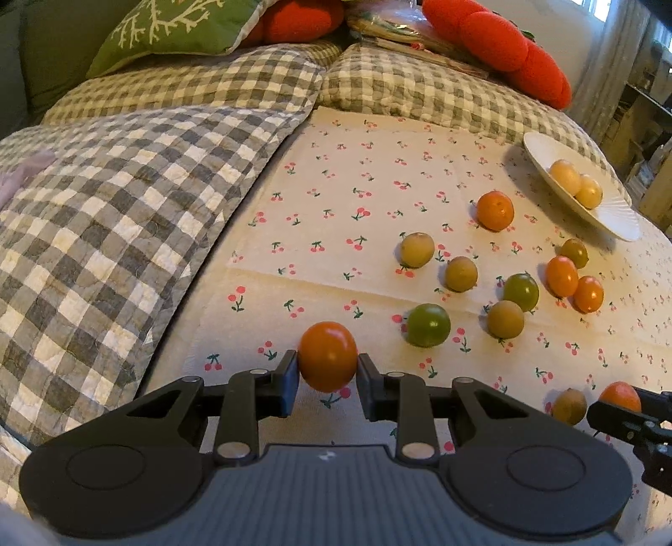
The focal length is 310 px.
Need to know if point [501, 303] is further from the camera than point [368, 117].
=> nope
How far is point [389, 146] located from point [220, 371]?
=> 0.296 metres
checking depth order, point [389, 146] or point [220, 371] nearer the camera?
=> point [220, 371]
